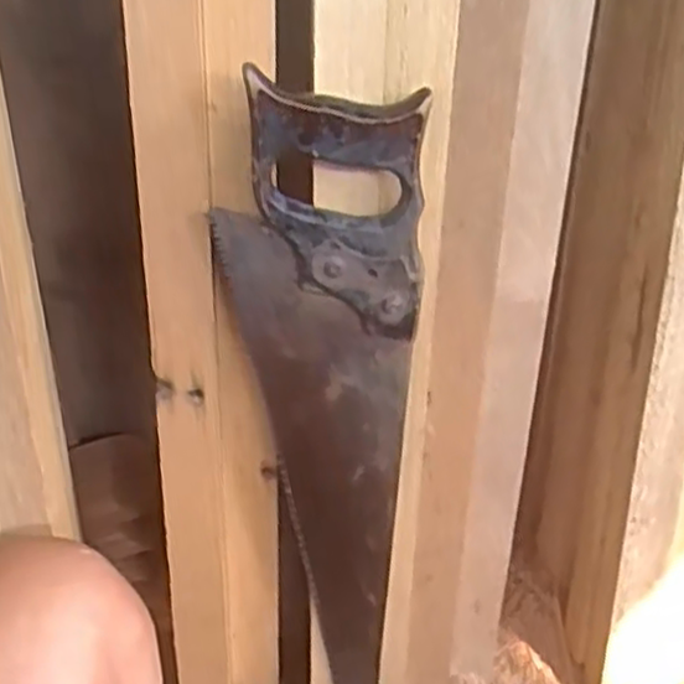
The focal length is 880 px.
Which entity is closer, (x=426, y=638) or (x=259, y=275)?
(x=259, y=275)

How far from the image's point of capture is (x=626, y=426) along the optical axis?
632mm

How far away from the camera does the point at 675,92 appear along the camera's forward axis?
1.824ft

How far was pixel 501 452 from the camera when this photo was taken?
0.59m

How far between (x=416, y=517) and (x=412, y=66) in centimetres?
29.3

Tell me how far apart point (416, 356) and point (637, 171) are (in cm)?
21.7

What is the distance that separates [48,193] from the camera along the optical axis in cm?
72.0

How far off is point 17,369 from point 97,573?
0.11 m

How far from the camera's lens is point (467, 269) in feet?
1.72

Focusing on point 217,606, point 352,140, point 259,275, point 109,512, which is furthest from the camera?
point 109,512

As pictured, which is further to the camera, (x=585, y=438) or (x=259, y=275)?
(x=585, y=438)

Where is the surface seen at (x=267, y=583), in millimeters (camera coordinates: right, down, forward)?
(-53, 170, 615)

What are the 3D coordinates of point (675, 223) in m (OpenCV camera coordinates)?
(0.212, -0.075, 0.560)

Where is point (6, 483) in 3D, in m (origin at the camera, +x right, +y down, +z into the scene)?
(-0.183, 0.078, 0.475)

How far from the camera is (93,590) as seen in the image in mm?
446

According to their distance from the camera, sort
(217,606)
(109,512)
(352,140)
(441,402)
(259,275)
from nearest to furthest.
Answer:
1. (352,140)
2. (259,275)
3. (441,402)
4. (217,606)
5. (109,512)

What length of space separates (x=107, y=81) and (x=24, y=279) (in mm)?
257

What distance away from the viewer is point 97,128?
0.67 meters

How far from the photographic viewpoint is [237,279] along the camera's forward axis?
0.48m

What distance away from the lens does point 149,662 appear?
47.2cm

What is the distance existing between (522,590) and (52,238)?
1.643 ft

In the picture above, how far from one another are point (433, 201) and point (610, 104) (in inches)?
9.81

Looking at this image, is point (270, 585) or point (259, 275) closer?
point (259, 275)
